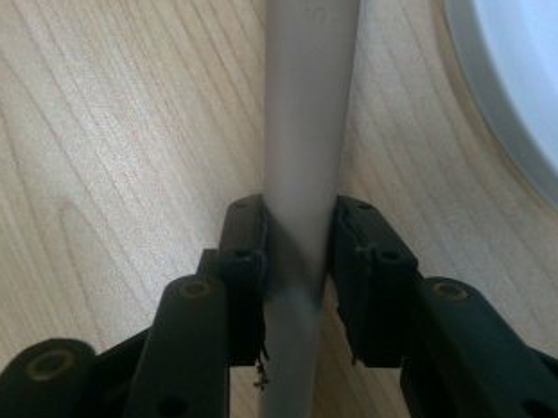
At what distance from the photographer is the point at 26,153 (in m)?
0.108

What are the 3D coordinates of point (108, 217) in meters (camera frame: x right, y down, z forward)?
(-0.049, 0.003, 0.110)

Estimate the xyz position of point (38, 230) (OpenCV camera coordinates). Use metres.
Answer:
(-0.070, 0.006, 0.109)

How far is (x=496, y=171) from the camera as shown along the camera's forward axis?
0.113 metres

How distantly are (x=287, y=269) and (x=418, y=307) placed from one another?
0.028 metres

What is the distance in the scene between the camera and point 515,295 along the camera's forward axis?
11.5 centimetres

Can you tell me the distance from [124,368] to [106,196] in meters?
0.060

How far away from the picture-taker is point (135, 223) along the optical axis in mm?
110

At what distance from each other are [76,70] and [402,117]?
0.305ft

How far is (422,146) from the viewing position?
4.41 inches

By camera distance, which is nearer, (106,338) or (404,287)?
(404,287)

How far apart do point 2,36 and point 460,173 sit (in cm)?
13.5

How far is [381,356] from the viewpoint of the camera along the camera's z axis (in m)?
0.078

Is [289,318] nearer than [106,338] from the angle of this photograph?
Yes

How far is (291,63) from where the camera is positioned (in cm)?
7.7

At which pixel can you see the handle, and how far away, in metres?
(307, 112), 0.079 metres

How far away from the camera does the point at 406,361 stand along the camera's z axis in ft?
0.247
